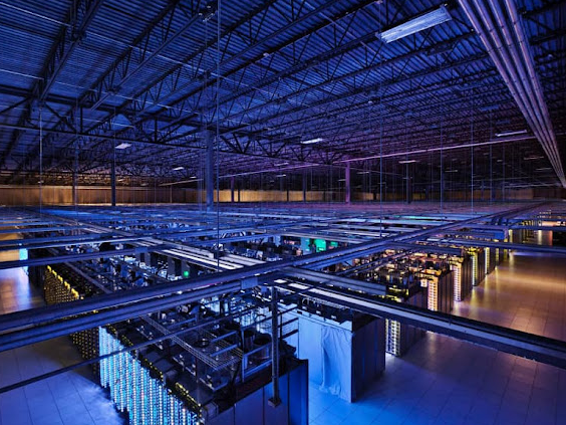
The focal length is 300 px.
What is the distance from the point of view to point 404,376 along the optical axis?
23.1ft

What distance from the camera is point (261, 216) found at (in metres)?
8.32

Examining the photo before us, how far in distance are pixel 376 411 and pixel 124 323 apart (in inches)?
197

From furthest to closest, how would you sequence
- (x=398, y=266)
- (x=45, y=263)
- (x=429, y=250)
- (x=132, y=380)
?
(x=398, y=266) → (x=132, y=380) → (x=429, y=250) → (x=45, y=263)

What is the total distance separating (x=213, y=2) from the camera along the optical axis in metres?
4.78

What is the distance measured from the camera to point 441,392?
636cm

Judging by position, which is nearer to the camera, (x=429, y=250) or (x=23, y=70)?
(x=429, y=250)

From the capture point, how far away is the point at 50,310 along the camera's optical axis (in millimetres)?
1187

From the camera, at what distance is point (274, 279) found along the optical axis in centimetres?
192

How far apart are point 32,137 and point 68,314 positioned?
60.6ft

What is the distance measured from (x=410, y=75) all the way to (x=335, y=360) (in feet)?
23.7

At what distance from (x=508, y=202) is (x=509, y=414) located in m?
17.8

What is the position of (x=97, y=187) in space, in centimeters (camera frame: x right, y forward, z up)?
(-1998, 3268, 272)

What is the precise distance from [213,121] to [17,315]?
40.7ft

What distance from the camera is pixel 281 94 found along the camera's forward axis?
10194 mm

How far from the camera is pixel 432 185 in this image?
30.2m

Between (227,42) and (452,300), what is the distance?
1073 cm

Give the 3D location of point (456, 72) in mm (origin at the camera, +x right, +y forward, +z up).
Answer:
(4932, 8696, 3979)

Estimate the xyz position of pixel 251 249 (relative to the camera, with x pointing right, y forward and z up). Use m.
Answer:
(-0.97, 9.34, -1.13)

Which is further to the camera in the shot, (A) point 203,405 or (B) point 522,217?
(B) point 522,217

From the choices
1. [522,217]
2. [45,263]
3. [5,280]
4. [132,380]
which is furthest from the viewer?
[5,280]

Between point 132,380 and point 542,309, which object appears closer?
point 132,380

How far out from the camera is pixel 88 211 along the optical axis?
1071 centimetres
